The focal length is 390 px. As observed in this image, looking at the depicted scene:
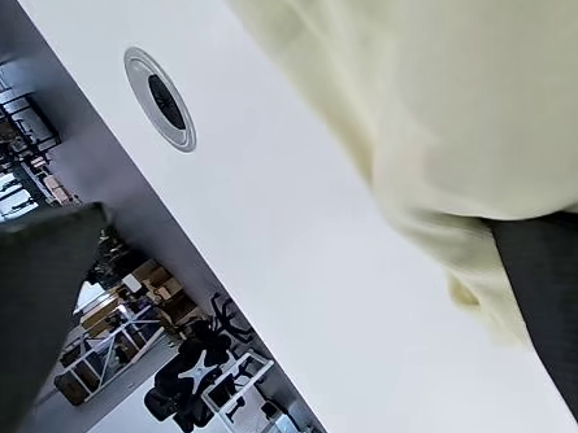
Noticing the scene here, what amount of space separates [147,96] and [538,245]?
265mm

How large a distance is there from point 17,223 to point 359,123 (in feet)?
0.264

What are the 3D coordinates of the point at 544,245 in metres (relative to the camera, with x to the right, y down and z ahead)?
(0.043, 0.005, 0.063)

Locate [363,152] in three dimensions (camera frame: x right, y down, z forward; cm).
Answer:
(2.2, -1.9, 11.4)

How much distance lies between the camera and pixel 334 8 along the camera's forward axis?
0.092 meters

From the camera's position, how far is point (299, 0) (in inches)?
3.92

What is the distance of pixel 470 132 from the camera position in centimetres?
6.3

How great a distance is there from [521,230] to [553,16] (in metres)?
0.035

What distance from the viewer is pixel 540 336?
0.218ft

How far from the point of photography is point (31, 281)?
75 millimetres

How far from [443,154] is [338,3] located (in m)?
0.046

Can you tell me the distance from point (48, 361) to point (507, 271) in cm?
8.8

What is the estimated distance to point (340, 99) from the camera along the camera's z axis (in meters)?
0.109

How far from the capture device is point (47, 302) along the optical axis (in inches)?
3.10

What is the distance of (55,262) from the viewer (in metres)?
0.081

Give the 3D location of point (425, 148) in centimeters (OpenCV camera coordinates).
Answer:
(2.6, -1.3, 7.3)

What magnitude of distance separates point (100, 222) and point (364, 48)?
74 millimetres

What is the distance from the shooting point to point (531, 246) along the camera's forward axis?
6.5 cm
